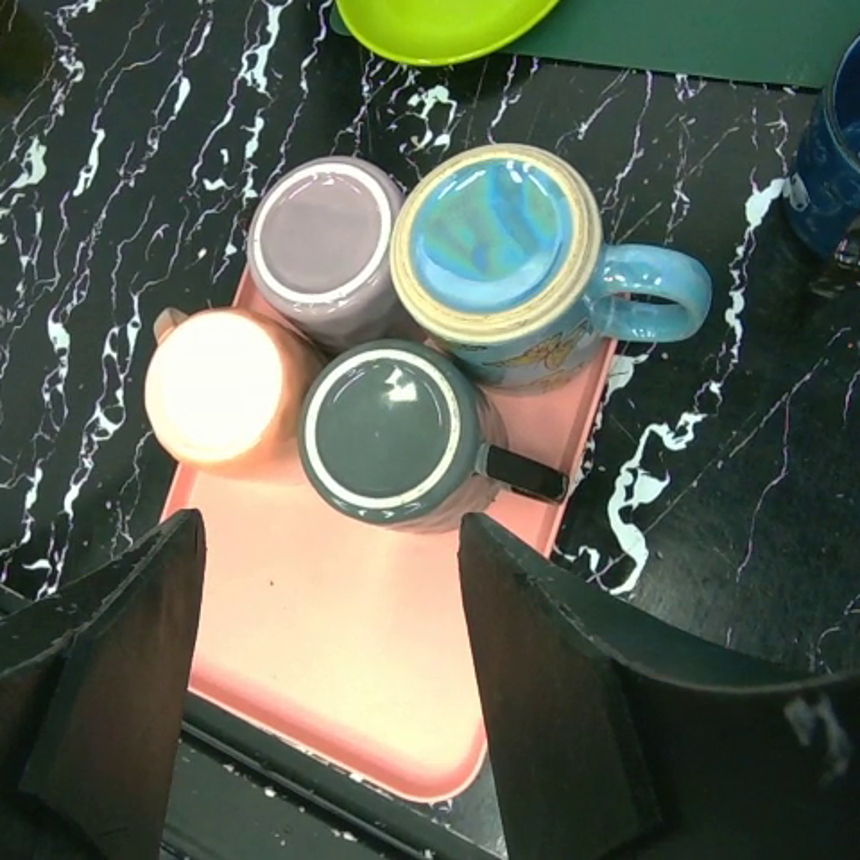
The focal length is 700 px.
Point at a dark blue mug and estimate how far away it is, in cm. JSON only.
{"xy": [846, 183], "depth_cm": 27.5}
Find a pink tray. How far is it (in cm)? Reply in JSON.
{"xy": [334, 627], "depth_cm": 39.2}
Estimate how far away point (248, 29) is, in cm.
47.4
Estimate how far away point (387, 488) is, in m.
0.303
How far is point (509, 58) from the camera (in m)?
0.408
